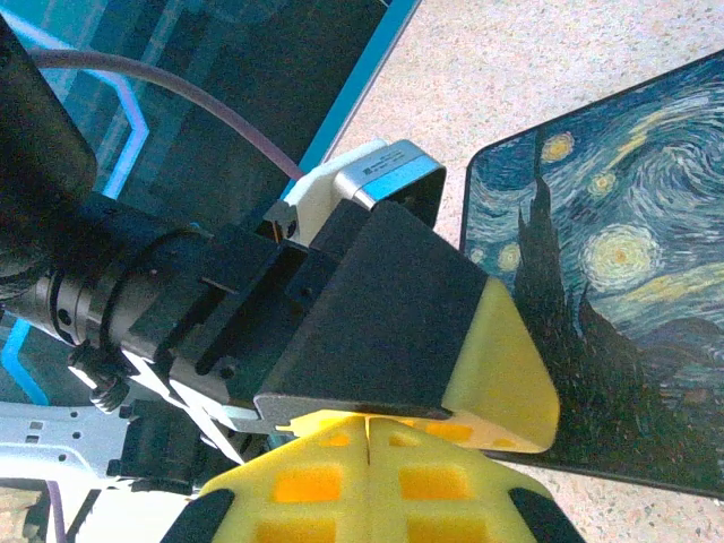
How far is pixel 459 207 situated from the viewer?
39.0cm

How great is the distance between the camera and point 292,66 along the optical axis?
2.074 ft

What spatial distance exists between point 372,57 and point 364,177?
552 mm

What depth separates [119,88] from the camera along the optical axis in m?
0.553

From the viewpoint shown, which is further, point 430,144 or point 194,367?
point 430,144

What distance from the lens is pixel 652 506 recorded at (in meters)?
0.220

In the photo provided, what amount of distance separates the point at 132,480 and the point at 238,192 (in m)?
0.429

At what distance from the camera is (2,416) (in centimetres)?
34.6

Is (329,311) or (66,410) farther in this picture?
(66,410)

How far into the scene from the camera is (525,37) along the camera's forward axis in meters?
0.402

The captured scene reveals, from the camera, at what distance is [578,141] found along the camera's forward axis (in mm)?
224

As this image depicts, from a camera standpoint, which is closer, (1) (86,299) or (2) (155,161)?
(1) (86,299)

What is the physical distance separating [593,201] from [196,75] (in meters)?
0.552

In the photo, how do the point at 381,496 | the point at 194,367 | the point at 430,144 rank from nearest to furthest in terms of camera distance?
the point at 381,496, the point at 194,367, the point at 430,144

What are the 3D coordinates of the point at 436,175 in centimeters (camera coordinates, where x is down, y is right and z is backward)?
(-3.9, 2.8, -17.4)

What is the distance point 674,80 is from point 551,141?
0.189 ft

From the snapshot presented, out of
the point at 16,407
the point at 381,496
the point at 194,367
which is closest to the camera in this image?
the point at 381,496

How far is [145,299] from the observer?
135mm

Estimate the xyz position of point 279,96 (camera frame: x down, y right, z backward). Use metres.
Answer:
(-0.261, -0.122, -0.643)

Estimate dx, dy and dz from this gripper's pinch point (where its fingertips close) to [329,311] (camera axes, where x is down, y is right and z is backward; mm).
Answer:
(-27, -9, -1)

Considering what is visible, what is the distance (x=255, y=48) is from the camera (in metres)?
0.600

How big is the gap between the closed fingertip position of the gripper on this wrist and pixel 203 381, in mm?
37

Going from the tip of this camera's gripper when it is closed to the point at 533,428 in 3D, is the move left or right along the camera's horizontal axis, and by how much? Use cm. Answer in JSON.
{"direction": "right", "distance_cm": 3.7}

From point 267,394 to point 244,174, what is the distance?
2.080 feet

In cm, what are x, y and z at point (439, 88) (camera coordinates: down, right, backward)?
(-20.1, 8.1, -47.3)

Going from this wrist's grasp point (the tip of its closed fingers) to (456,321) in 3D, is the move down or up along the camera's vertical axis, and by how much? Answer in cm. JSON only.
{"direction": "up", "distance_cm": 2.5}

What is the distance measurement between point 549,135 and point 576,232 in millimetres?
63
